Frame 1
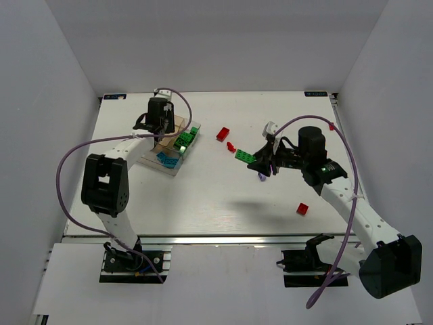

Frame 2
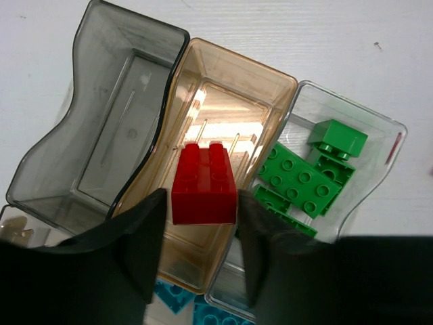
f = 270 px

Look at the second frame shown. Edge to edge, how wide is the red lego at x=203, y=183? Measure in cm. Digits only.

3.3

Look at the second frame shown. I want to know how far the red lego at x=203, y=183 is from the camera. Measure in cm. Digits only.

14.3

